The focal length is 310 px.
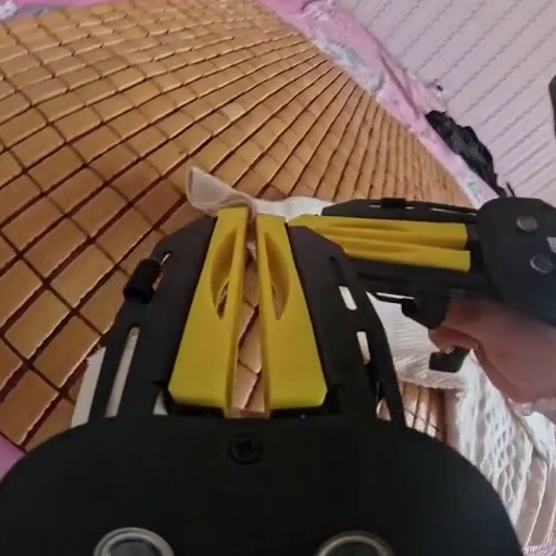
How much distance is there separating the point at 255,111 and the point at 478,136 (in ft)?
7.28

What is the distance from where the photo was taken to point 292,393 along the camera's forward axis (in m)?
0.07

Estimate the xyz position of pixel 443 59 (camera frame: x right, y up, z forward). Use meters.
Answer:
(1.164, 1.391, 1.541)

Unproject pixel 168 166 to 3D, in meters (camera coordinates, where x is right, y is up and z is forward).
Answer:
(-0.109, 0.108, 0.279)

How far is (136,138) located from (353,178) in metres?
0.34

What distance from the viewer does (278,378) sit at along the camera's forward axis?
71 millimetres

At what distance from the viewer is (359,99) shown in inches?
28.05

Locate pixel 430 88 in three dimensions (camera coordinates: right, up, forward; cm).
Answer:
(109.4, 124.2, 170.1)

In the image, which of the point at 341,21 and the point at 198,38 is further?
the point at 341,21

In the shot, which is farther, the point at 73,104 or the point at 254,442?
the point at 73,104

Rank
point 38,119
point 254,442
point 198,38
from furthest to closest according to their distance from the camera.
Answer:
point 198,38 > point 38,119 > point 254,442

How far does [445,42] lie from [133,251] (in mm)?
2288

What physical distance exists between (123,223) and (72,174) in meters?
0.07

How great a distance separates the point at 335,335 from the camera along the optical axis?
80 millimetres

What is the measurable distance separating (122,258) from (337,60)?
91.9 cm

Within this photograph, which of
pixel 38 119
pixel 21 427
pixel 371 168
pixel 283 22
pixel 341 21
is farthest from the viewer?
pixel 341 21

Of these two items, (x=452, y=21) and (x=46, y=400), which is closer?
(x=46, y=400)

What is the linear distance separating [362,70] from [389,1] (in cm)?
120.0

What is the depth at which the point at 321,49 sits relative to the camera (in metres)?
0.75

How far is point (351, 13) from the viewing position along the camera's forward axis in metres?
1.51

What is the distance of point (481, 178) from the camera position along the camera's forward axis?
4.130ft

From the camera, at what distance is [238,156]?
1.119ft

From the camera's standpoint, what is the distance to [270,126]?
40.8cm
